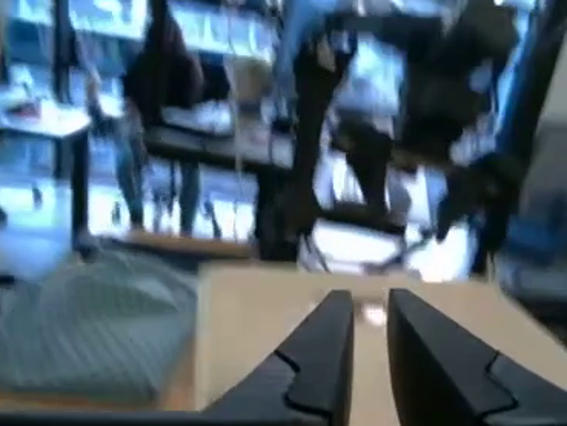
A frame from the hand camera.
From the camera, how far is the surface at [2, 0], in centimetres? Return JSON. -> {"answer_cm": 316.5}
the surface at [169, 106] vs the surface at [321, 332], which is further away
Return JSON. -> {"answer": "surface at [169, 106]"}
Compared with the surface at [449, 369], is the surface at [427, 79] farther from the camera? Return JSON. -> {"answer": true}
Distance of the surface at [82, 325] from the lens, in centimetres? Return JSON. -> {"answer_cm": 65.5}
